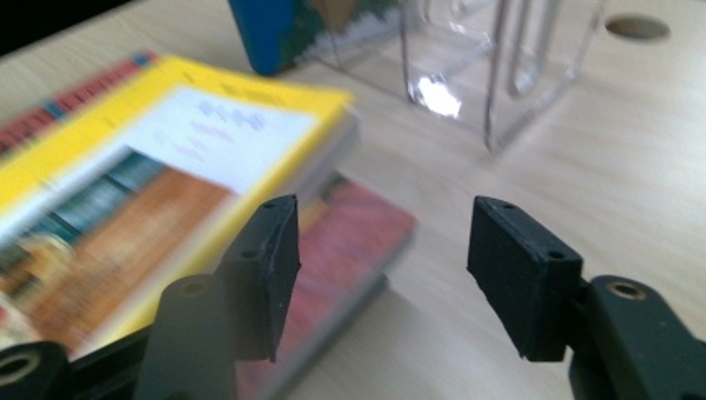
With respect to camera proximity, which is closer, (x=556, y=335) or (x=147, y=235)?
(x=556, y=335)

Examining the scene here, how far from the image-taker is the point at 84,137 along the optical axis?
178mm

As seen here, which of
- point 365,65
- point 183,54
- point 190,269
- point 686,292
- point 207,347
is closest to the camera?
point 207,347

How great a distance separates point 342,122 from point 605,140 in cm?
19.1

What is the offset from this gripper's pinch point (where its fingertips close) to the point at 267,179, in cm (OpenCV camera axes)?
(-4.1, -1.4, 2.3)

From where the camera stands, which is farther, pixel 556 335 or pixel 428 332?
pixel 428 332

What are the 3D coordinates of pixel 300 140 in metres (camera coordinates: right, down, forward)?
(-0.021, -0.023, 0.145)

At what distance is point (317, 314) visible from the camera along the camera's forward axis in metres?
0.124

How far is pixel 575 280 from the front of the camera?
0.069 m

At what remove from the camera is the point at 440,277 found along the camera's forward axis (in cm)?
19.0

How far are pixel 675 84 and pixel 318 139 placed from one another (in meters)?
0.287

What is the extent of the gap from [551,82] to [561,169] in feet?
0.312

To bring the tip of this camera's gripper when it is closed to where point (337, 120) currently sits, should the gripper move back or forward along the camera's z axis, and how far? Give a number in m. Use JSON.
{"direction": "forward", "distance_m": 0.040}

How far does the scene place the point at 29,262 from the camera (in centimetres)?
13.0

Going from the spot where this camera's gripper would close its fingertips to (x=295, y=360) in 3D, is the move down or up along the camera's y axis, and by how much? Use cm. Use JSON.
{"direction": "down", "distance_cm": 4.8}

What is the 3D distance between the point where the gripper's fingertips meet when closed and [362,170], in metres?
0.134

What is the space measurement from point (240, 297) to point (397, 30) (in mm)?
353

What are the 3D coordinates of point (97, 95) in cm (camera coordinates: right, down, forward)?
(-15.7, -6.4, 22.1)

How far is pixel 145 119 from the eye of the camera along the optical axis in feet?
0.593

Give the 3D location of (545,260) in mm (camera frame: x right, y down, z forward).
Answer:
(37, 12, 68)

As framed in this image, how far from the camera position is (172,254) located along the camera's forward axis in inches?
4.71

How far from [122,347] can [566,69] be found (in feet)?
1.119

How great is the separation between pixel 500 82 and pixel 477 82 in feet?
0.059

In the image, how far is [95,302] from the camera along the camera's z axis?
0.115 m

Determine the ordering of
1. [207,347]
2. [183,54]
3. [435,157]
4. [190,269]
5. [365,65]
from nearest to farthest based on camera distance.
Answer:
[207,347] < [190,269] < [435,157] < [365,65] < [183,54]

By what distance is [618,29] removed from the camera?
1.059ft

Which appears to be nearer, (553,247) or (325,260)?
(553,247)
